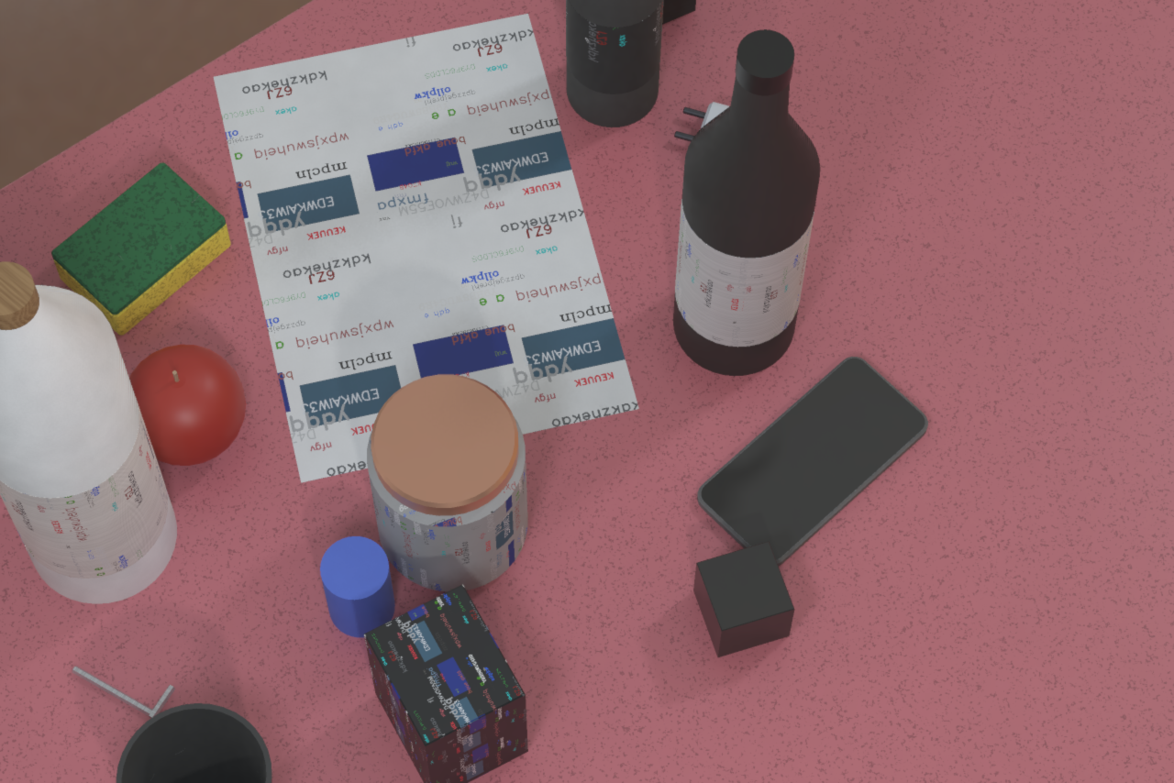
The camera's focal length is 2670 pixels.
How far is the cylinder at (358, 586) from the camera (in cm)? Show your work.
Actual span ≈ 3.8 cm
Endpoints: (325, 594), (390, 579)
Apparent span = √((390 - 325)² + (594 - 579)²) = 67 px
Depth = focal length · actual span / apparent span = 2670 · 3.8 / 67 = 151.4 cm
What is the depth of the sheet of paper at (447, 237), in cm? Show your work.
Actual span ≈ 20.9 cm
Endpoints: (258, 279), (582, 208)
Apparent span = √((582 - 258)² + (279 - 208)²) = 332 px
Depth = focal length · actual span / apparent span = 2670 · 20.9 / 332 = 168.1 cm
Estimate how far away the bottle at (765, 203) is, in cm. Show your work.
Actual span ≈ 7.4 cm
Endpoints: (681, 197), (814, 208)
Apparent span = √((814 - 681)² + (208 - 197)²) = 133 px
Depth = focal length · actual span / apparent span = 2670 · 7.4 / 133 = 148.6 cm
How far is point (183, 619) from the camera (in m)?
1.568
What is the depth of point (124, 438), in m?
1.427
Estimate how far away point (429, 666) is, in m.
1.451
